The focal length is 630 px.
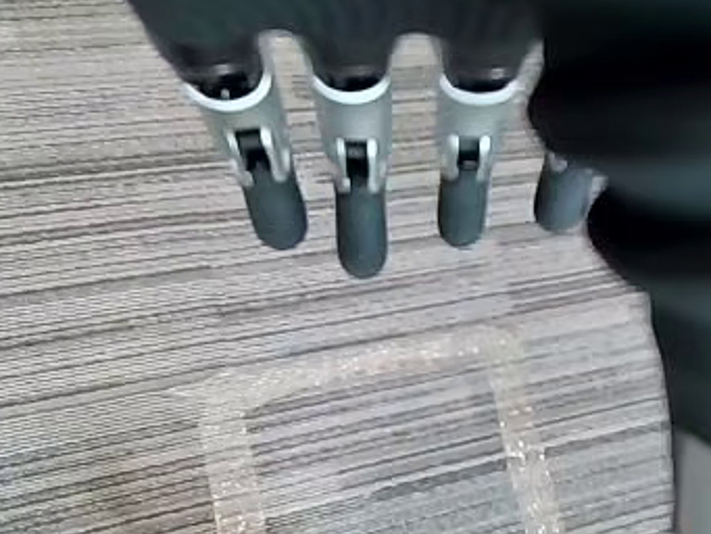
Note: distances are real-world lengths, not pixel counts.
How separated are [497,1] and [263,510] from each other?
21.22 inches

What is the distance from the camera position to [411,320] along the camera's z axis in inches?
24.44

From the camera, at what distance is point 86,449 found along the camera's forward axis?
1.775 ft

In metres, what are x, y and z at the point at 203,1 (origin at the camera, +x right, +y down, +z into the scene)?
(-0.018, -0.031, 0.085)

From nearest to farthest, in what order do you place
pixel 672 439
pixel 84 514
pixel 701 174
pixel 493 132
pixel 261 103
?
pixel 701 174 → pixel 672 439 → pixel 261 103 → pixel 493 132 → pixel 84 514

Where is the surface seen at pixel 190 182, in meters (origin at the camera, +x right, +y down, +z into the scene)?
(-0.153, -0.076, 0.638)

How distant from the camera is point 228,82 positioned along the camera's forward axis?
0.12 metres

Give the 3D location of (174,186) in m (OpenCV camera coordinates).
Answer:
(-0.167, -0.072, 0.634)

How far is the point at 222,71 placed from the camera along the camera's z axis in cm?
11.6

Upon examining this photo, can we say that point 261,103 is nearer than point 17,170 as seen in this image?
Yes

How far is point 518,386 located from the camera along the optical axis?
0.61 m

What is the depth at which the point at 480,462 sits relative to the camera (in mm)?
582

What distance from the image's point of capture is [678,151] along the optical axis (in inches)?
2.06

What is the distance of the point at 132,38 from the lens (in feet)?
2.24

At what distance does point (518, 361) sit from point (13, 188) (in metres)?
0.50

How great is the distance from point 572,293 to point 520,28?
63.1 cm

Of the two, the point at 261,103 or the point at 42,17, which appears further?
the point at 42,17

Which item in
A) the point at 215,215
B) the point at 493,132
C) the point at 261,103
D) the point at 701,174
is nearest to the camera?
the point at 701,174

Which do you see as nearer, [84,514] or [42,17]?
[84,514]

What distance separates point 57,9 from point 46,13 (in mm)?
10

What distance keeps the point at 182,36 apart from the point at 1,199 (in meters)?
0.59

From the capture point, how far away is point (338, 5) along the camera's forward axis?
79 millimetres

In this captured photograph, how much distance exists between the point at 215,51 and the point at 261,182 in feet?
0.17
